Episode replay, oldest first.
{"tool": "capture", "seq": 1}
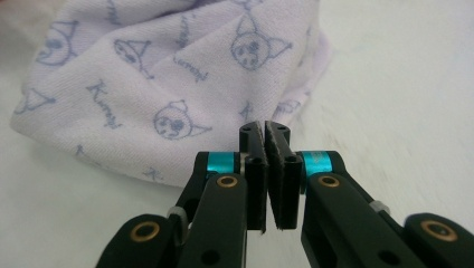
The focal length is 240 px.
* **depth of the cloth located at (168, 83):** 16.0 centimeters
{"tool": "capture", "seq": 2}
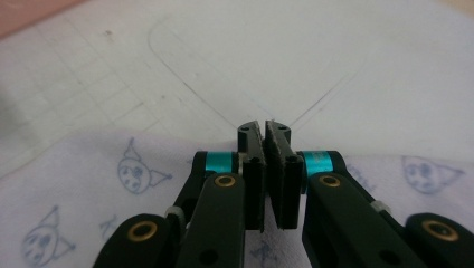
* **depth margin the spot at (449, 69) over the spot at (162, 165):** 4.4 centimeters
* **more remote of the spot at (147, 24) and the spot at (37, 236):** the spot at (147, 24)
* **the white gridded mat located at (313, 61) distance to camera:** 19.1 centimeters
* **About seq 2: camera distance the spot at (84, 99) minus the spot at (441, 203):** 3.1 centimeters
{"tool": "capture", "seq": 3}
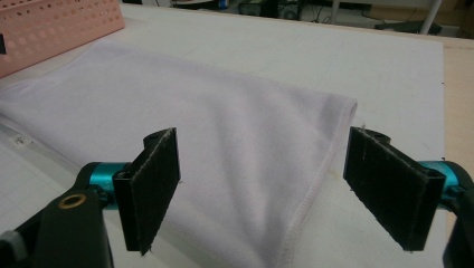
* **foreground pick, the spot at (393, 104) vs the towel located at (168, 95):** the spot at (393, 104)
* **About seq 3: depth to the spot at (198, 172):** 19.9 centimeters
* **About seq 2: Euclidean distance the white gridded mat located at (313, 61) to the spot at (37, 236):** 21.2 centimeters
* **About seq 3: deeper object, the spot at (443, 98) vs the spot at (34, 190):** the spot at (443, 98)
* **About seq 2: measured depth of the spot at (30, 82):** 17.9 centimeters
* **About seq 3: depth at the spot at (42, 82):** 34.3 centimeters
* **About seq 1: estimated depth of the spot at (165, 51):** 16.6 centimeters
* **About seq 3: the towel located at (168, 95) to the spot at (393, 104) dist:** 24.5 centimeters
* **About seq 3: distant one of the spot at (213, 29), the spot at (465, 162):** the spot at (213, 29)
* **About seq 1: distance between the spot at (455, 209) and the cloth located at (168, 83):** 19.4 centimeters
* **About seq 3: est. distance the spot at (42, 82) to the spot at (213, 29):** 28.2 centimeters
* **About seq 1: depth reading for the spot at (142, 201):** 14.7 centimeters
